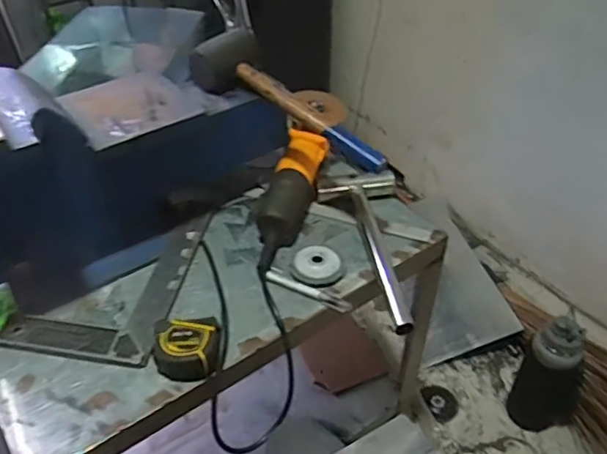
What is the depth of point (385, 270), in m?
0.798
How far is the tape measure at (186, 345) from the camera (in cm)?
67.7
